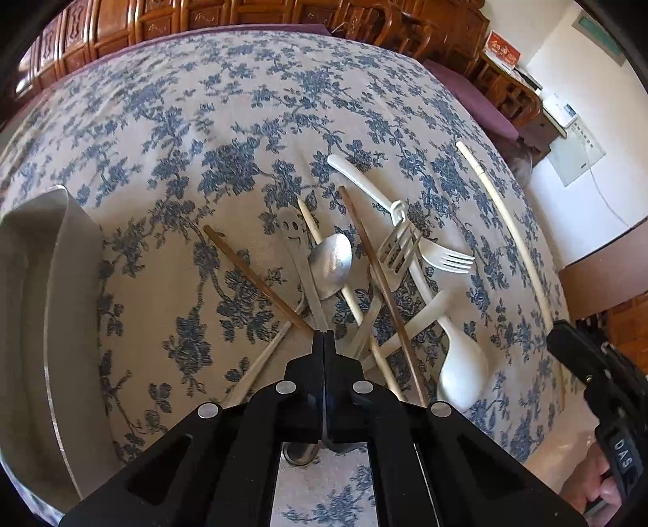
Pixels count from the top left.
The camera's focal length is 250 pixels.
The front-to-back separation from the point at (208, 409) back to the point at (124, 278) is 63 millimeters.
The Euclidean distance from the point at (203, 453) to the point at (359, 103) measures 340 millimeters.
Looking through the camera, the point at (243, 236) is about 161 millimeters away.
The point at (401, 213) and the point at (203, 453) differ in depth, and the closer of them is the point at (203, 453).
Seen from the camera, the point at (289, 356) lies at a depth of 142 millimeters.
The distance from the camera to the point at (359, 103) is 252 millimeters.
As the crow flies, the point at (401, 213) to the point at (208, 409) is 182 millimeters.
